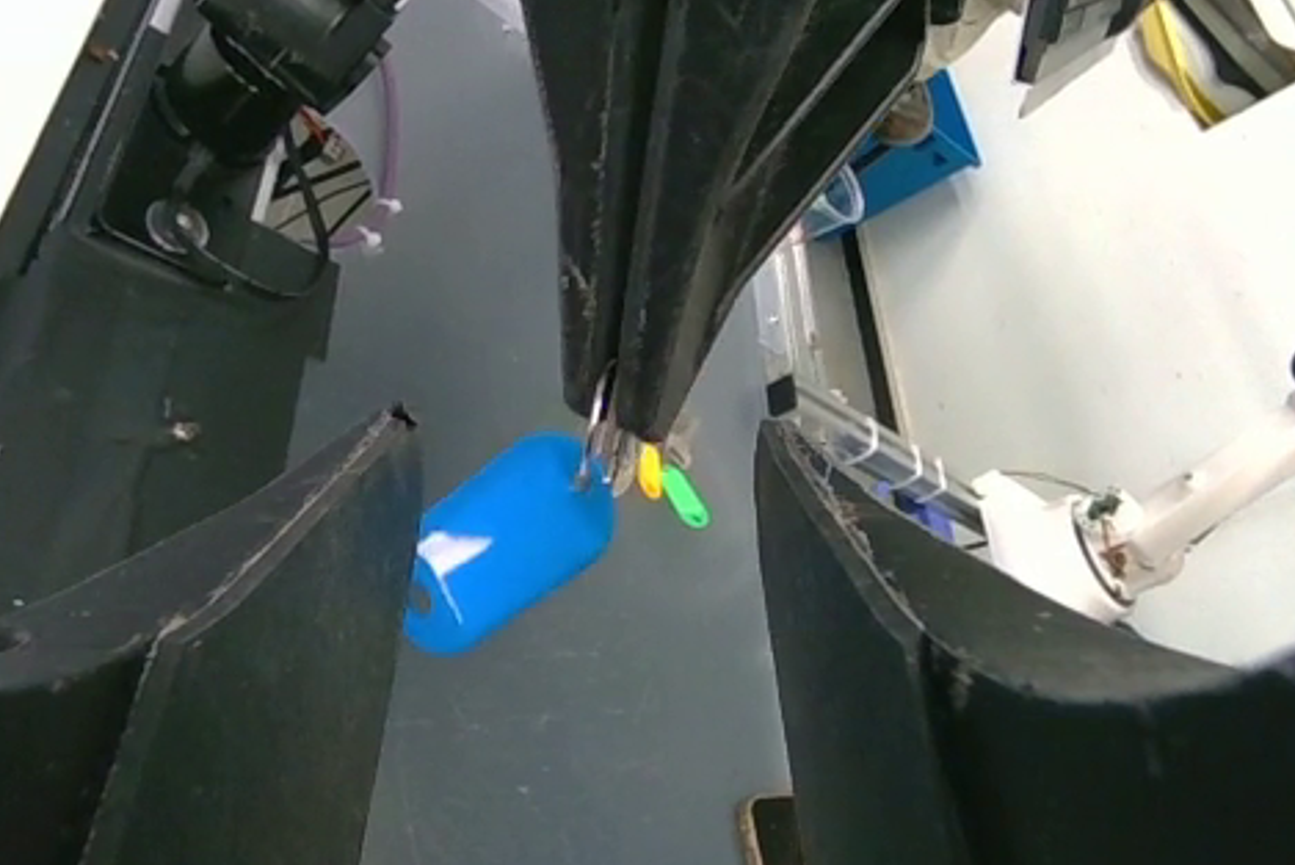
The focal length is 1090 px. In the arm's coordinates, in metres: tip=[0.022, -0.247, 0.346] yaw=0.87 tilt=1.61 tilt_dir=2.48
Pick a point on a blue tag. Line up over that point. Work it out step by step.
Blue tag: pixel (517, 531)
Going straight down, the gripper lands at: (463, 509)
Error right in the image ≈ 0.008 m
Error up in the image ≈ -0.003 m
Image right, in the arm's axes = (cos(yaw), sin(yaw)) = (cos(0.87), sin(0.87)) = (0.645, 0.764)
Image up, in the arm's axes = (-sin(yaw), cos(yaw)) = (-0.764, 0.645)
Move = error right × image right + error up × image up = 0.008 × (0.645, 0.764) + (-0.003) × (-0.764, 0.645) = (0.007, 0.004) m
New position = tip + move = (0.022, -0.247) + (0.007, 0.004) = (0.029, -0.243) m
Distance to move = √(0.007² + 0.004²) = 0.008 m
Lined up already (within 0.02 m)? 0.008 < 0.02, so yes
